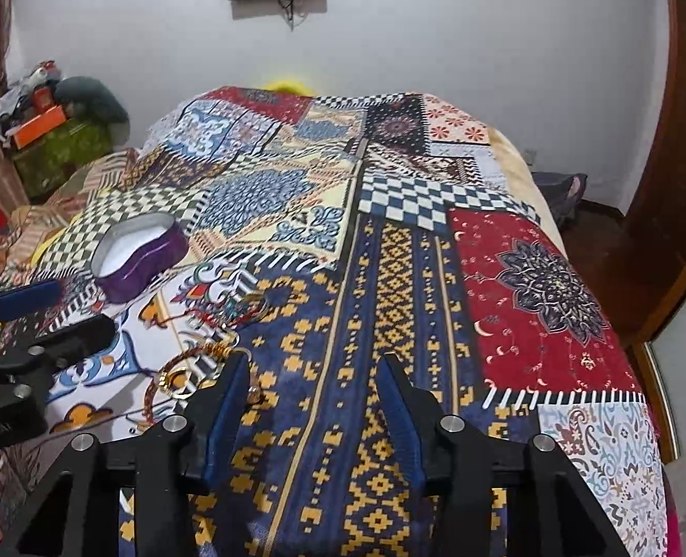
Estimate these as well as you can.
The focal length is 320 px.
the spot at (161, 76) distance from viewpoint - 116.1 centimetres.
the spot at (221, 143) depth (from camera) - 53.4 centimetres.
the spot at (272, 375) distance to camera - 15.5 centimetres.
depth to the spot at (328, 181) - 30.5 centimetres.
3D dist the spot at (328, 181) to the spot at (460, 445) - 27.6 centimetres.
